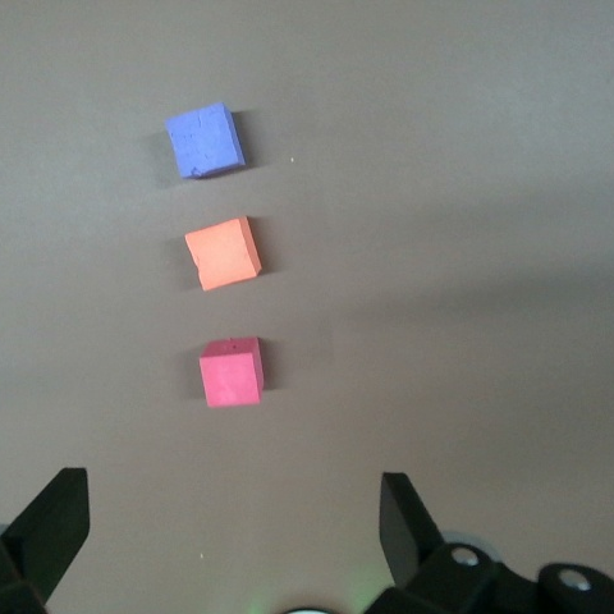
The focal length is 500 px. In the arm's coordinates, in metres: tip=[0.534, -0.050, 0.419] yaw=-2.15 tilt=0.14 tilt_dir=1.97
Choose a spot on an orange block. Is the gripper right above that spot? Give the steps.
Orange block: pixel (224, 250)
Where the gripper would land: (285, 291)
Gap right in the picture ≈ -0.062 m
Gap up in the picture ≈ 0.054 m
Picture right, in the arm's axes = (cos(yaw), sin(yaw)) = (cos(-2.15), sin(-2.15)) = (-0.547, -0.837)
Picture up, in the arm's axes = (-sin(yaw), cos(yaw)) = (0.837, -0.547)
Move = gap right × picture right + gap up × picture up = -0.062 × (-0.547, -0.837) + 0.054 × (0.837, -0.547) = (0.079, 0.022) m
Target = tip + move = (0.534, -0.050) + (0.079, 0.022) = (0.613, -0.028) m
Distance to move = √(0.079² + 0.022²) = 0.082 m
Lined up (within 0.02 m)? 0.082 ≥ 0.02, so no
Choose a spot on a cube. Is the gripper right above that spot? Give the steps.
Cube: pixel (204, 133)
Where the gripper would land: (285, 291)
Gap right in the picture ≈ -0.077 m
Gap up in the picture ≈ 0.171 m
Picture right, in the arm's axes = (cos(yaw), sin(yaw)) = (cos(-2.15), sin(-2.15)) = (-0.547, -0.837)
Picture up, in the arm's axes = (-sin(yaw), cos(yaw)) = (0.837, -0.547)
Move = gap right × picture right + gap up × picture up = -0.077 × (-0.547, -0.837) + 0.171 × (0.837, -0.547) = (0.185, -0.029) m
Target = tip + move = (0.534, -0.050) + (0.185, -0.029) = (0.719, -0.079) m
Distance to move = √(0.185² + (-0.029)²) = 0.187 m
Lined up (within 0.02 m)? 0.187 ≥ 0.02, so no
